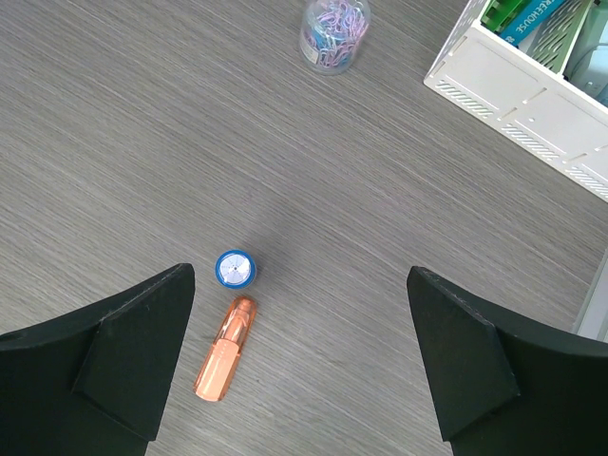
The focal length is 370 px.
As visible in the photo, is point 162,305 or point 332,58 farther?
point 332,58

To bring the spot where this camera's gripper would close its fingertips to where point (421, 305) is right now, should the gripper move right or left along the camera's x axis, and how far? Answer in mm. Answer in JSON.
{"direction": "right", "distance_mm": 44}

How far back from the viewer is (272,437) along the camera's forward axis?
310mm

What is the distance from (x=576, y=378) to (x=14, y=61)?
434 millimetres

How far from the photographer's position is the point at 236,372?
0.313 metres

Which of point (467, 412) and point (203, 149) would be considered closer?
point (467, 412)

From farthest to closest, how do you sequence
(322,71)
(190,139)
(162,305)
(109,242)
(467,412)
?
1. (322,71)
2. (190,139)
3. (109,242)
4. (162,305)
5. (467,412)

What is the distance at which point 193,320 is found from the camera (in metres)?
0.314

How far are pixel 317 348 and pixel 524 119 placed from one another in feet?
0.940

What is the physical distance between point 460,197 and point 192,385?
0.300 m

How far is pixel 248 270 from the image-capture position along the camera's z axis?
0.869 ft

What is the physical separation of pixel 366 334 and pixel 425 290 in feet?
0.718

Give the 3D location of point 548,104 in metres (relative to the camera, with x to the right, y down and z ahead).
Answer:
(0.211, -0.106, 0.319)

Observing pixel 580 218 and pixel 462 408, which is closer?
pixel 462 408

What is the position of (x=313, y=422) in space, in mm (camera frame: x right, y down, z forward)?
(6, 166, 316)

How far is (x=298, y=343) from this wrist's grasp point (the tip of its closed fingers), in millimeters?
193

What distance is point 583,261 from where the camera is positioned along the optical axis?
1.229 ft

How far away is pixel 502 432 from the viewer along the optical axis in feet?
0.257

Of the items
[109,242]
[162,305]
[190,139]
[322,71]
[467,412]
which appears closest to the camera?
[467,412]

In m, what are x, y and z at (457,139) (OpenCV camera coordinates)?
(0.154, -0.089, 0.374)

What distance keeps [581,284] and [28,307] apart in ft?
1.669

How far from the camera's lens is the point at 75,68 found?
1.084 ft

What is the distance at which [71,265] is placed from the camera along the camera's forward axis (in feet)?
1.007

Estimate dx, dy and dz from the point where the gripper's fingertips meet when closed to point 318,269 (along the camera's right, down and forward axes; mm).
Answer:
(15, 20, 186)

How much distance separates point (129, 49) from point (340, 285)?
0.291 m

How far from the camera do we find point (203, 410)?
1.002 ft

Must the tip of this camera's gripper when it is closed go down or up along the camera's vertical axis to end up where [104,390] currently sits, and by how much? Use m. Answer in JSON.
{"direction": "down", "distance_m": 0.019}
